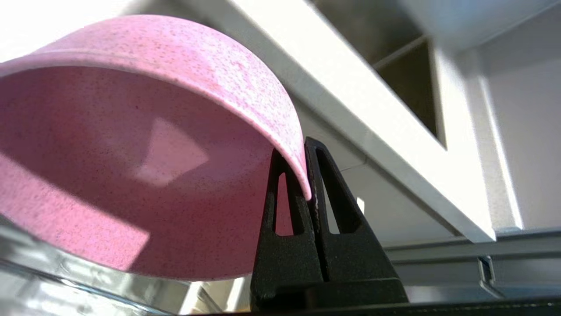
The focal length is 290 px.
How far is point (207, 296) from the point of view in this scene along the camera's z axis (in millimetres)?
469

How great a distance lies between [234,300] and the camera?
1.579 feet
